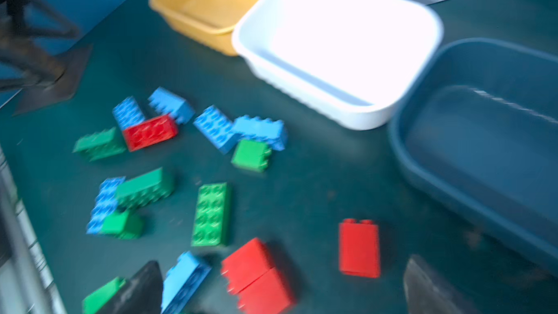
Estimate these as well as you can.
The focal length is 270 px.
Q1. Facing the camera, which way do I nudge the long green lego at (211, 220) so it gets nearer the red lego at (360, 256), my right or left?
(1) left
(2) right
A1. (1) left

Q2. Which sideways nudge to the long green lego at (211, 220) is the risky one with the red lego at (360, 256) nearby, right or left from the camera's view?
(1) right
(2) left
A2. (1) right

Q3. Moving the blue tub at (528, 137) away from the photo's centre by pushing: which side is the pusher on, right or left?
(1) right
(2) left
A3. (2) left

